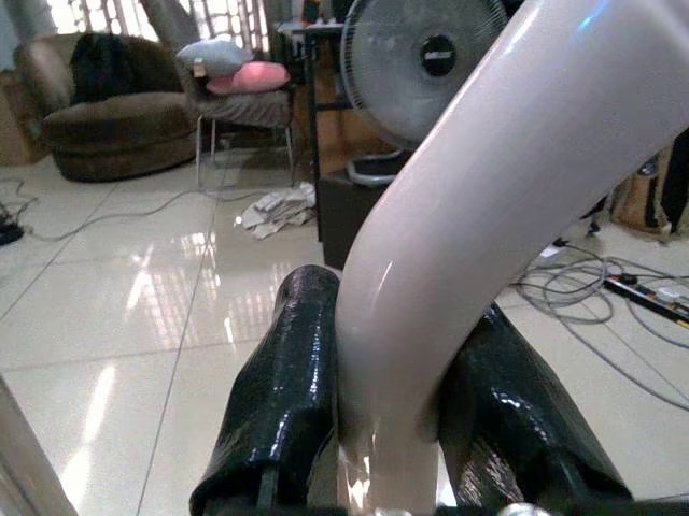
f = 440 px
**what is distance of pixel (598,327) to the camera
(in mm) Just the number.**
994

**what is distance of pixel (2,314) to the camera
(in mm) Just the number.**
1126

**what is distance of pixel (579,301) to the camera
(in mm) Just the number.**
1072

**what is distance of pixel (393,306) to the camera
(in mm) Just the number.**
62

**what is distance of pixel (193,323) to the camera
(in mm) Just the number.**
1064

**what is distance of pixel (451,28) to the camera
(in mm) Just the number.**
947

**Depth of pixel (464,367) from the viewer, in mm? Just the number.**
61

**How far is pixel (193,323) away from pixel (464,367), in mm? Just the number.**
1087

